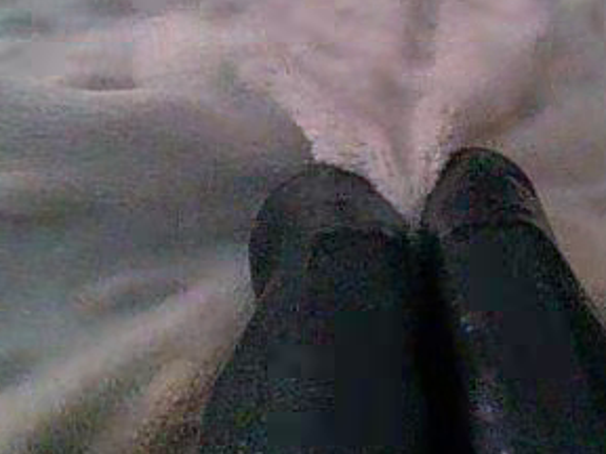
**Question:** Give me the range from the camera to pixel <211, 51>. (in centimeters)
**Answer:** 11.2 cm.

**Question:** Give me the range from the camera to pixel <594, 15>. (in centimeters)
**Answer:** 16.5 cm.

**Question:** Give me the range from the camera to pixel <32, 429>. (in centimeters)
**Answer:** 8.6 cm.

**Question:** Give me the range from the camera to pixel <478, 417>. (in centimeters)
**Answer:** 6.3 cm.

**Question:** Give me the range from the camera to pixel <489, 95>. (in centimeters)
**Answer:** 11.8 cm.

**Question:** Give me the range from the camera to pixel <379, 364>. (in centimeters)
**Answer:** 6.4 cm.

